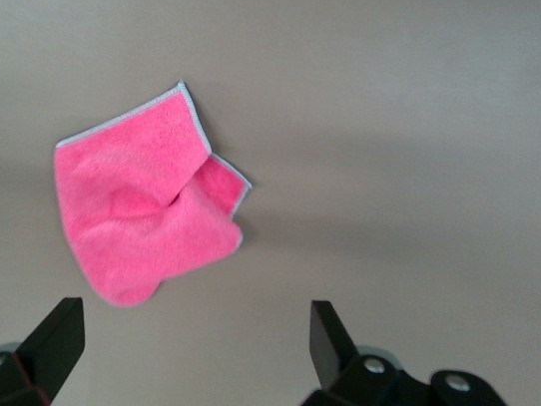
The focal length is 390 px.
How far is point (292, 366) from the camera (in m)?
0.45
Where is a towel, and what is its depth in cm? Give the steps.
Pixel: (149, 198)
Edge pixels: (68, 240), (220, 157)
Apparent span = √((220 - 68)² + (240 - 157)²) = 173 px
Physical span ≈ 17.7 cm
Distance = focal length · physical span / apparent span = 390 · 17.7 / 173 = 39.9 cm
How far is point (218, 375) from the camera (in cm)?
45.0
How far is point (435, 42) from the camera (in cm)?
36.8
